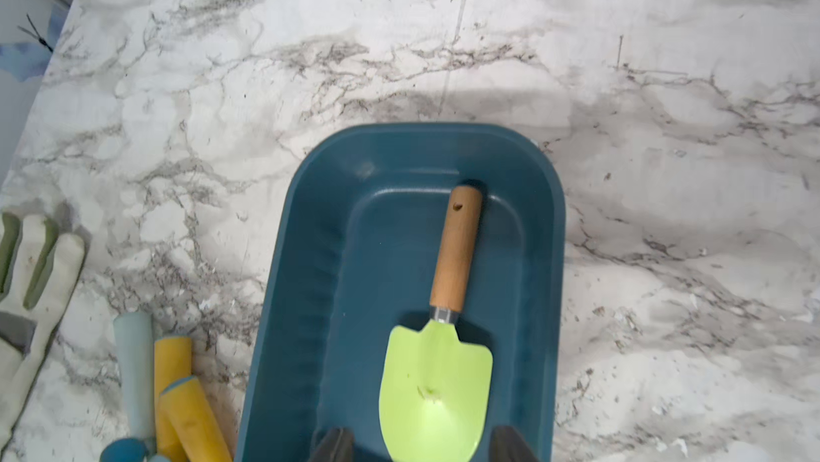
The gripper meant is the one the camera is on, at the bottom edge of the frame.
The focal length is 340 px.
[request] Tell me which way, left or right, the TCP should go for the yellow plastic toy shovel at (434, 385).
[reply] right
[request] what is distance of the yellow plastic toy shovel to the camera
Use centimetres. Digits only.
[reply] 21.6
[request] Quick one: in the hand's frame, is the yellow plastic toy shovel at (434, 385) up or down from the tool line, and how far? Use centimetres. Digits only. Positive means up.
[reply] -7.6
